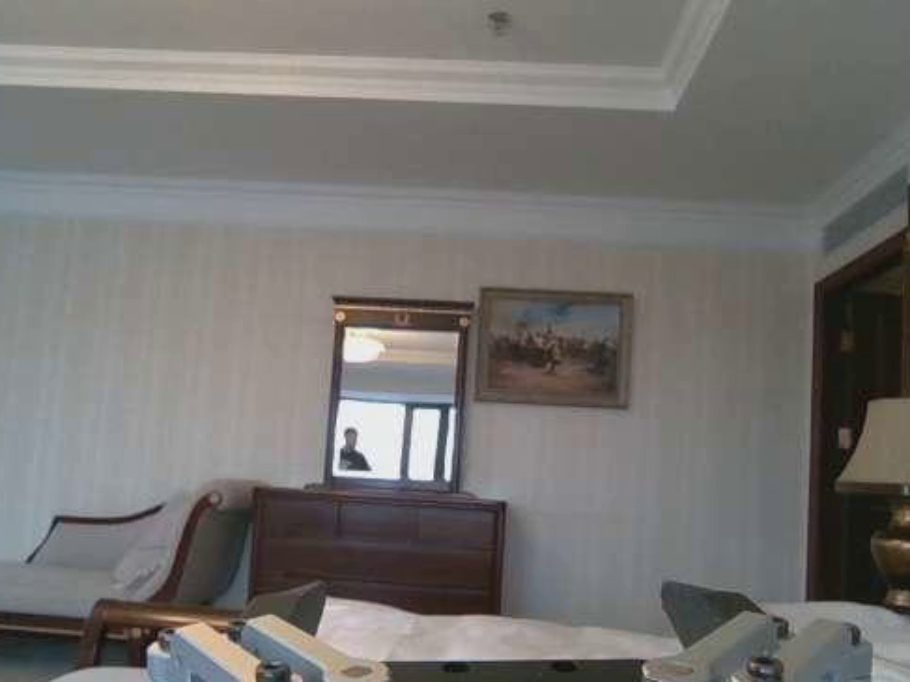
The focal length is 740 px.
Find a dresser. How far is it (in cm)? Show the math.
Location: (408, 550)
Endpoints: (253, 541), (501, 557)
Apparent size = sqrt((501 - 253)**2 + (557 - 541)**2) = 249 px
Real size ~ 113.2 cm
Distance = focal length * real size / apparent size = 740 * 113.2 / 249 = 336.4 cm
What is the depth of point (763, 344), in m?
3.813
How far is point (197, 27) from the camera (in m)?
2.776
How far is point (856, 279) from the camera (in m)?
3.379
